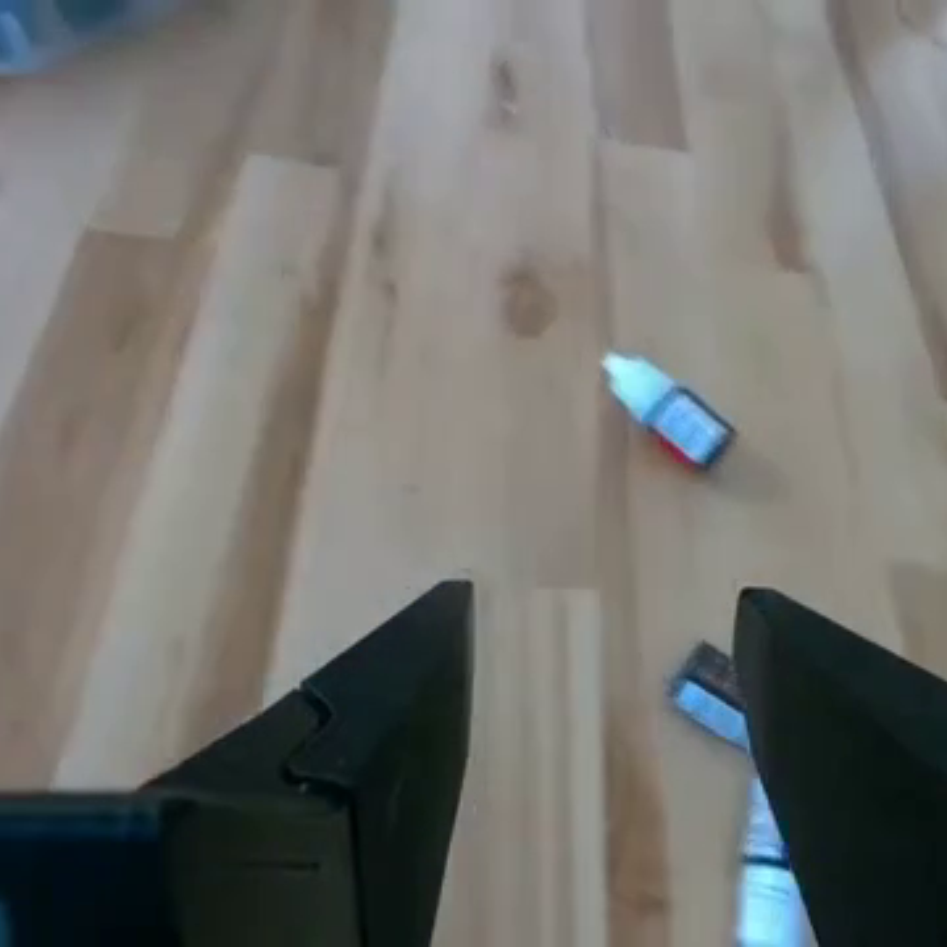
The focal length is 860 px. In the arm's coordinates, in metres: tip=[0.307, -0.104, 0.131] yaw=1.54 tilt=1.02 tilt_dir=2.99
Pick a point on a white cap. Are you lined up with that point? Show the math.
White cap: at (637, 382)
Spot straight below the gripper: (483, 868)
Offset right in the image ≈ 0.040 m
Offset up in the image ≈ 0.143 m
Image right, in the arm's axes = (cos(yaw), sin(yaw)) = (cos(1.54), sin(1.54)) = (0.031, 1.000)
Image up, in the arm's axes = (-sin(yaw), cos(yaw)) = (-1.000, 0.031)
Move = offset right × image right + offset up × image up = 0.040 × (0.031, 1.000) + 0.143 × (-1.000, 0.031) = (-0.142, 0.044) m
New position = tip + move = (0.307, -0.104) + (-0.142, 0.044) = (0.165, -0.060) m
Length of the move = √((-0.142)² + 0.044²) = 0.149 m
Lined up (within 0.02 m)? 0.149 ≥ 0.02, so no
